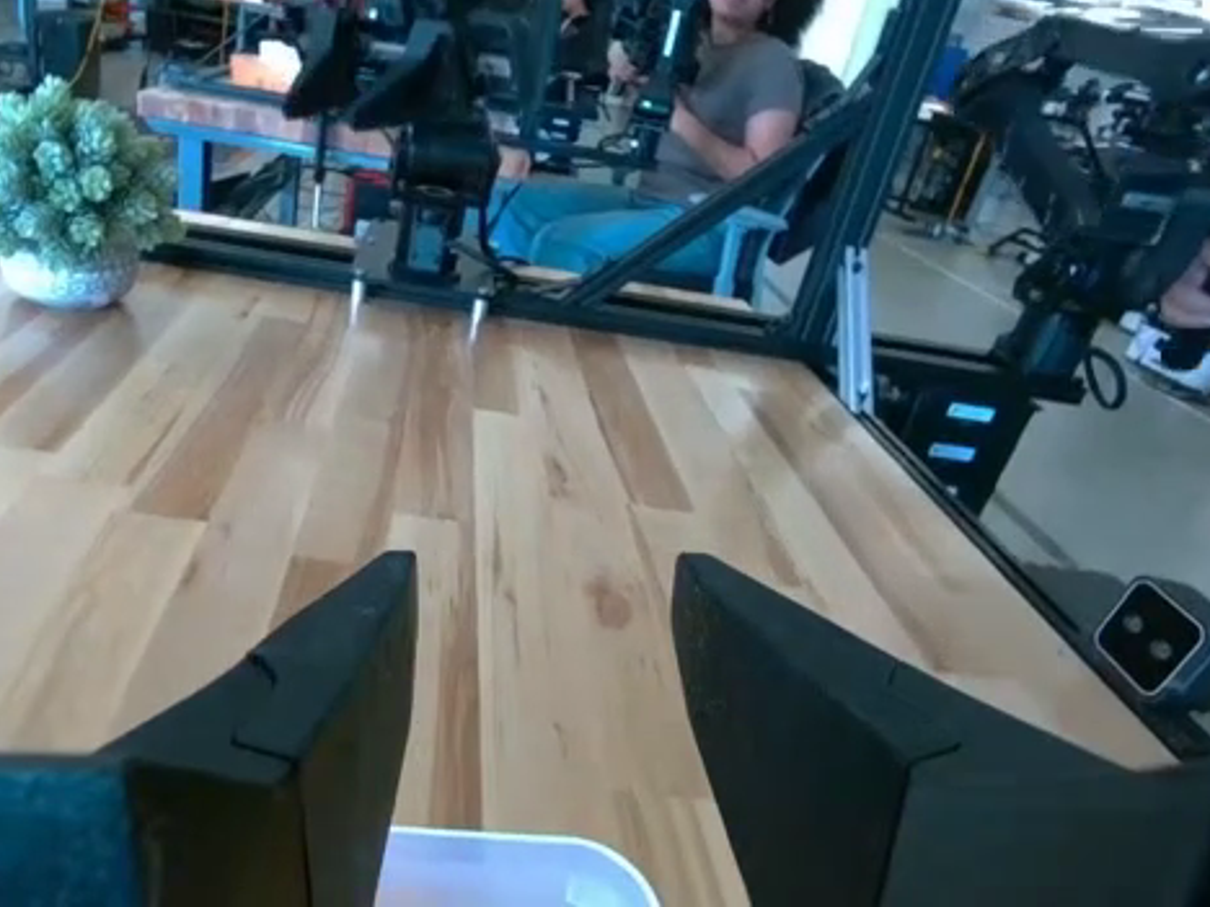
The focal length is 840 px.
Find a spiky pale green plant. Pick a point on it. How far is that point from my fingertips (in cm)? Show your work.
Where the fingertips would meet: at (561, 596), depth ≈ 11.0 cm
Spiky pale green plant: at (60, 197), depth ≈ 53.4 cm
Forward = object depth − fingertip depth = 53.4 − 11.0 = 42.4 cm
Right of the fingertips ≈ -28.2 cm
Down from the fingertips ≈ -18.1 cm
Distance = √(forward² + right² + down²) = √(42.4² + (-28.2)² + (-18.1)²) = 54.0 cm
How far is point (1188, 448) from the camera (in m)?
3.562
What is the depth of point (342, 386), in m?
0.577
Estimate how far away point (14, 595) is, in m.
0.345
